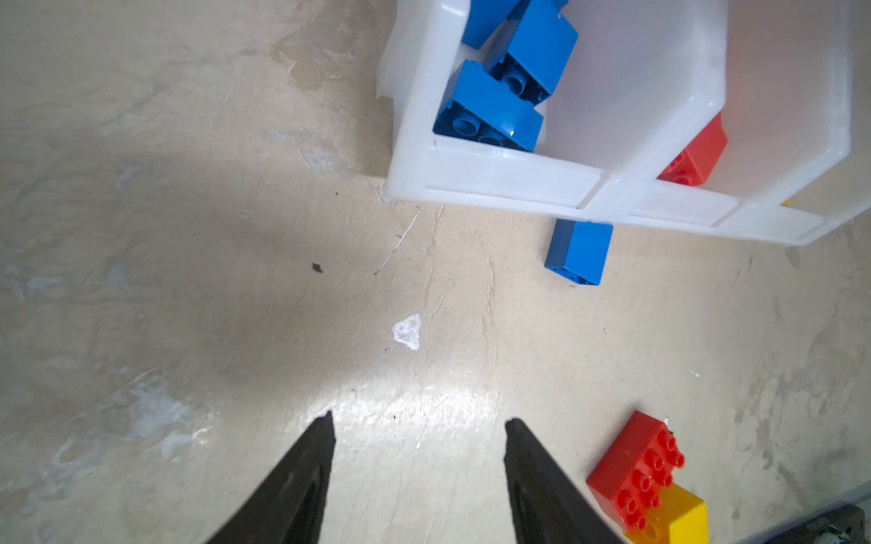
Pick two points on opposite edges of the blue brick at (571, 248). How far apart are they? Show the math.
True size ≈ 3.5 cm
Edges: (551, 243), (606, 257)
Size in the image = sqrt((606 - 551)^2 + (257 - 243)^2) = 57 px
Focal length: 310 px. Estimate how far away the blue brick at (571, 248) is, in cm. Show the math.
Distance = focal length * true size / size in the image = 310 * 3.5 / 57 = 19.0 cm
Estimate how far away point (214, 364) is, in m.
0.130
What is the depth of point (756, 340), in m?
0.281
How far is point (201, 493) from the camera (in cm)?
12.7
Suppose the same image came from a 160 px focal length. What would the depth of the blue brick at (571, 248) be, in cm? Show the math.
Distance = focal length * true size / size in the image = 160 * 3.5 / 57 = 9.8 cm
